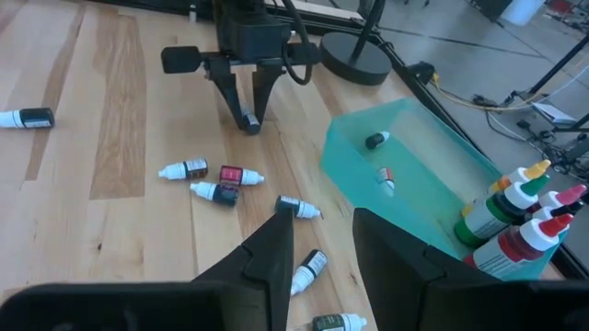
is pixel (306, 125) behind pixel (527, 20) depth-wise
No
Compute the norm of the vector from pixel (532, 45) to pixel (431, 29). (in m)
approx 1.870 m
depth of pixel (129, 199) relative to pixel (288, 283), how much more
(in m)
0.198 m behind.
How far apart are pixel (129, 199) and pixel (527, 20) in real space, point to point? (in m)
Estimated: 6.401 m.
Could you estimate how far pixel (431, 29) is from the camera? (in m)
3.710 m from the camera.
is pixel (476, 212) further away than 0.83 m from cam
No
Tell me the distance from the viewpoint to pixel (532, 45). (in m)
It's about 4.325 m away.
